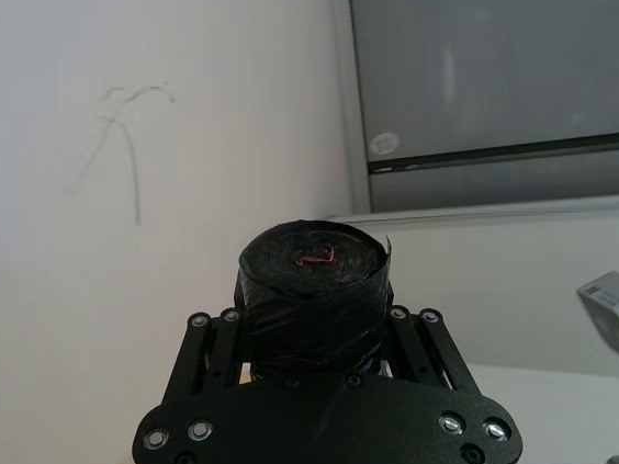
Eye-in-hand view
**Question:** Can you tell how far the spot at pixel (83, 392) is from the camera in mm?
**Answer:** 390

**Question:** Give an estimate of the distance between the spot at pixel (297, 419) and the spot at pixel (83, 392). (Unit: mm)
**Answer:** 362

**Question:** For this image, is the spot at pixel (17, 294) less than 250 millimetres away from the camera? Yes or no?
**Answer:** no

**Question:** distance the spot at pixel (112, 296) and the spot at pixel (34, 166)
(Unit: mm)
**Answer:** 140

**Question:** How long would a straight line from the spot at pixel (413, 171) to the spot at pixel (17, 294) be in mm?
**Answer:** 905

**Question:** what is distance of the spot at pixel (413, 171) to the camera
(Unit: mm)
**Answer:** 1066

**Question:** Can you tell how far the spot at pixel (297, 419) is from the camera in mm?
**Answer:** 110

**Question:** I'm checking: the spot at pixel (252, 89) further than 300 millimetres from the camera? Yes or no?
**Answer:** yes

